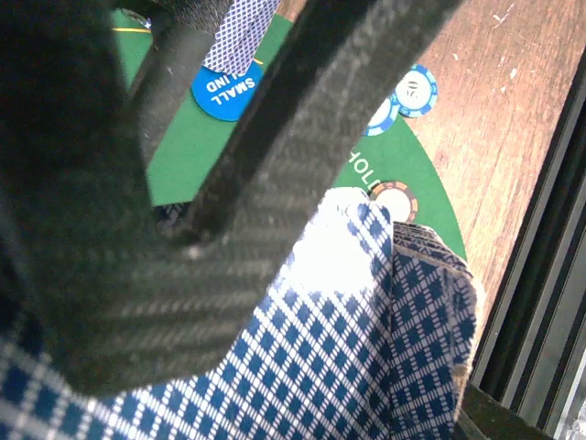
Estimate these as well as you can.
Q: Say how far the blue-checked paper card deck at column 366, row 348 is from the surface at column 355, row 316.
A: 0.3 inches.
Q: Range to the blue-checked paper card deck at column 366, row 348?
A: 2.4 inches.
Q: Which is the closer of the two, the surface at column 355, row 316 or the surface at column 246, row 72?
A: The surface at column 355, row 316.
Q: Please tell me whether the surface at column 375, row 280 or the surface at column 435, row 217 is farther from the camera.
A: The surface at column 435, row 217.
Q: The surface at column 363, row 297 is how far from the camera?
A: 2.4 inches.
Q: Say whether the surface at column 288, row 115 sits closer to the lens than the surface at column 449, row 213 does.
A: Yep.
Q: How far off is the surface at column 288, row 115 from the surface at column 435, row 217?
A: 10.1 inches.
